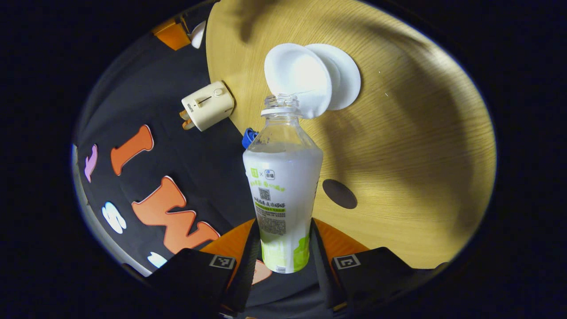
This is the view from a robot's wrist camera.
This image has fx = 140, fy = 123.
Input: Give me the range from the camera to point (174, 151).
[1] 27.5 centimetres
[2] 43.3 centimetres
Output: 2
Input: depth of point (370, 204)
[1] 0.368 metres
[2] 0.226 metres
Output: 2
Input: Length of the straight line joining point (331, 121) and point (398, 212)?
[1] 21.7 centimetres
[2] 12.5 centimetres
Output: 1
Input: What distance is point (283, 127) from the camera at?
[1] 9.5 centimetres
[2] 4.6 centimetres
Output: 1
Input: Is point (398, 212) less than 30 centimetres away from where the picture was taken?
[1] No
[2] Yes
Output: 2
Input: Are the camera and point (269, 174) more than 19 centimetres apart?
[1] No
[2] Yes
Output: 1
